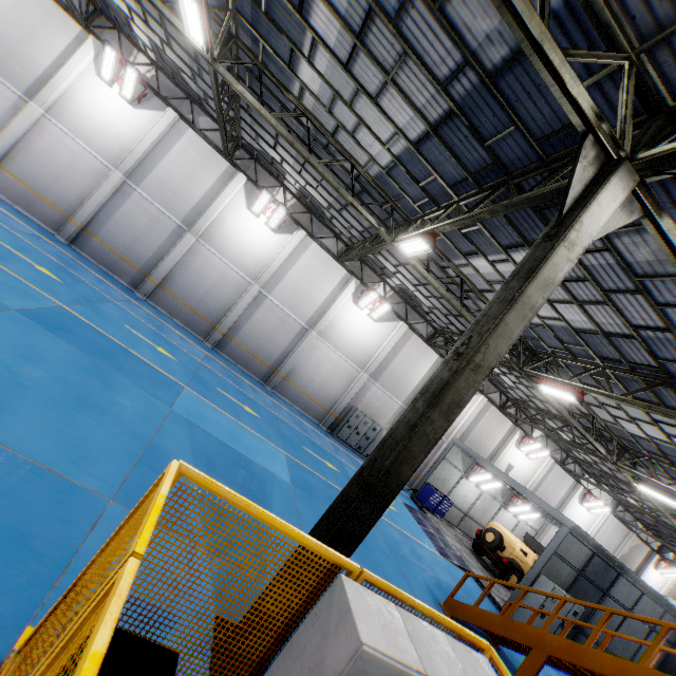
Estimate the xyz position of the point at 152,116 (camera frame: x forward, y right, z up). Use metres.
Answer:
(15.96, -8.75, 10.45)

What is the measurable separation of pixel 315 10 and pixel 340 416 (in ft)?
58.1

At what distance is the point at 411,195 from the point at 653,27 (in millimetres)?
6814

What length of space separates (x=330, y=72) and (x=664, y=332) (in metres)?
10.4

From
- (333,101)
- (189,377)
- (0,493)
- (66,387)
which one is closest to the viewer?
(0,493)

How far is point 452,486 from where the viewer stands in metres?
20.9

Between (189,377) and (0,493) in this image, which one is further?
(189,377)

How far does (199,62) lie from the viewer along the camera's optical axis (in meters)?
12.9

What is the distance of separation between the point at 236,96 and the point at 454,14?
9.94m

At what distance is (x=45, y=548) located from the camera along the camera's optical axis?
3.74 meters

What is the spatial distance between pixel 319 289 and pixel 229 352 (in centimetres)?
600

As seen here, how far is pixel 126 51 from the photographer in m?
15.4

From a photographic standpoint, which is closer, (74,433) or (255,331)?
(74,433)

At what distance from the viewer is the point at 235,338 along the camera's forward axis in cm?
1827

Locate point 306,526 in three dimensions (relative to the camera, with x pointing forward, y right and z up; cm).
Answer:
(833, -77, -465)

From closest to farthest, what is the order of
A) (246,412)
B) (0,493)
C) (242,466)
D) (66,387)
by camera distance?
(0,493) → (66,387) → (242,466) → (246,412)

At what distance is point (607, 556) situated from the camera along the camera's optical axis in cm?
1384

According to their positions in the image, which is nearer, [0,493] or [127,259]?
[0,493]

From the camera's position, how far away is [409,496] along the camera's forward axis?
2041cm

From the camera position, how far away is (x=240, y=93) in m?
10.0

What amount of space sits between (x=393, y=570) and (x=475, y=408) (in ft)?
49.8

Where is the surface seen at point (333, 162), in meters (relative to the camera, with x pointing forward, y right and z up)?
(10.98, -0.15, 5.72)

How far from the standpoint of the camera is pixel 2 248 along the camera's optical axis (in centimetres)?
1008
